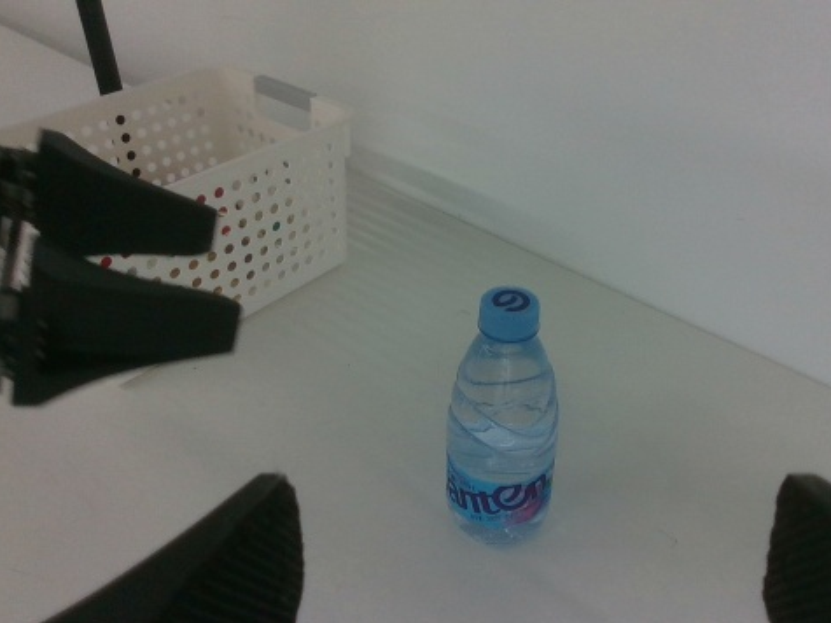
Which one is closer up, the bottle or the dustbin?
=> The bottle.
what is distance between the dustbin at pixel (272, 167) and the bottle at pixel (502, 422)
=> About 31.4 cm.
the bottle how wide
=> About 6.1 cm.
